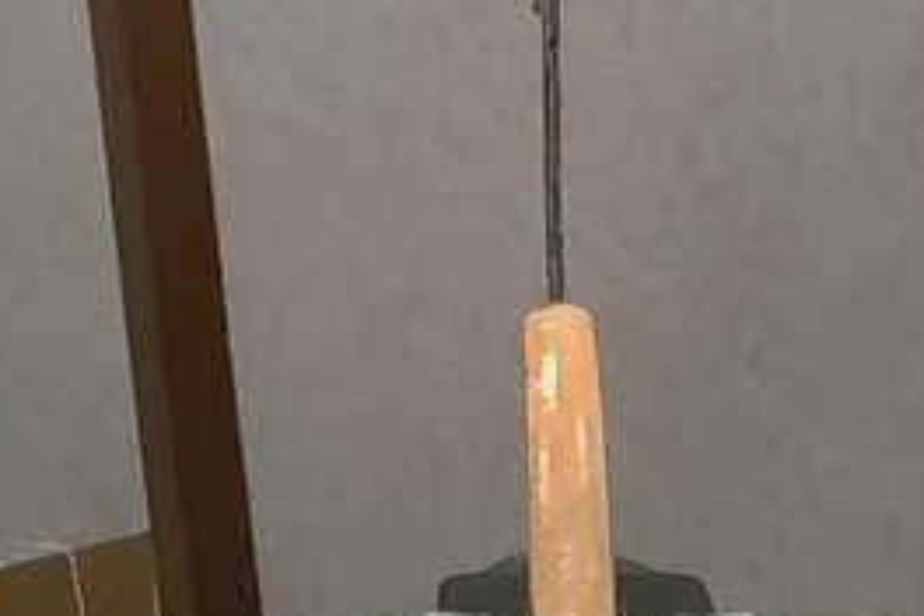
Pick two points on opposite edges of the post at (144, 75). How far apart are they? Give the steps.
Physical span ≈ 4.5 cm
Edge pixels: (100, 81), (197, 70)
Span in pixels = √((197 - 100)² + (81 - 70)²) = 98 px
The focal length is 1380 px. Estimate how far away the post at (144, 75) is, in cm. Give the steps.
Depth = focal length · physical span / span in pixels = 1380 · 4.5 / 98 = 63.4 cm
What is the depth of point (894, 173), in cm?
123.2
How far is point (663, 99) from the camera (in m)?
1.388
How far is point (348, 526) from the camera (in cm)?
176.0
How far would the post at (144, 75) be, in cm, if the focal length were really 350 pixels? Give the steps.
Depth = focal length · physical span / span in pixels = 350 · 4.5 / 98 = 16.1 cm
